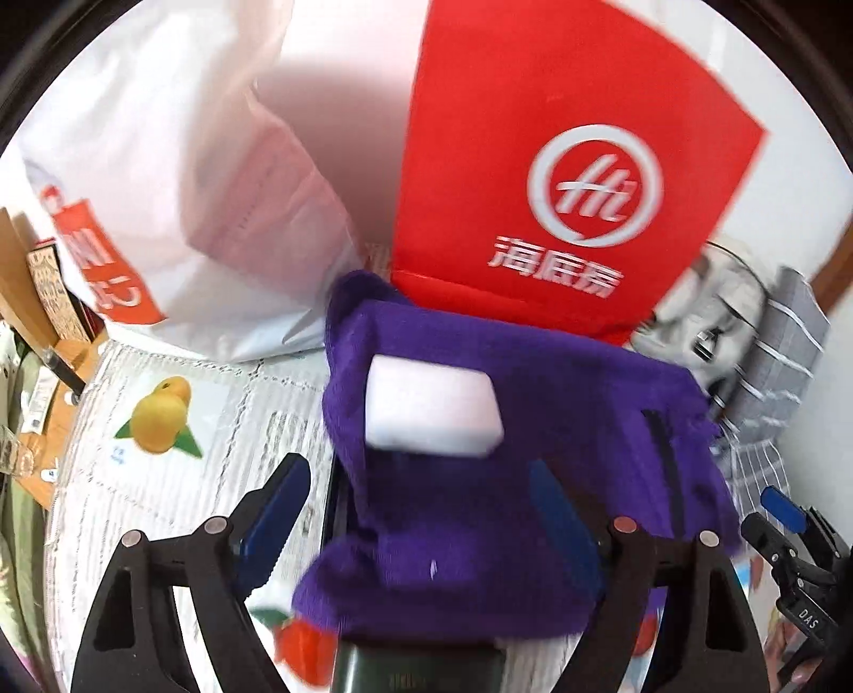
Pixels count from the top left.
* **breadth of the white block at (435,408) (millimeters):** 57
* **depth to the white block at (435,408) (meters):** 0.192
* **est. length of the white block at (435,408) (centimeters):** 8.4
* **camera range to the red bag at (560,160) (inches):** 5.6
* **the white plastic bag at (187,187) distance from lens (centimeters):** 8.4
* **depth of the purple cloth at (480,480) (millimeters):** 207
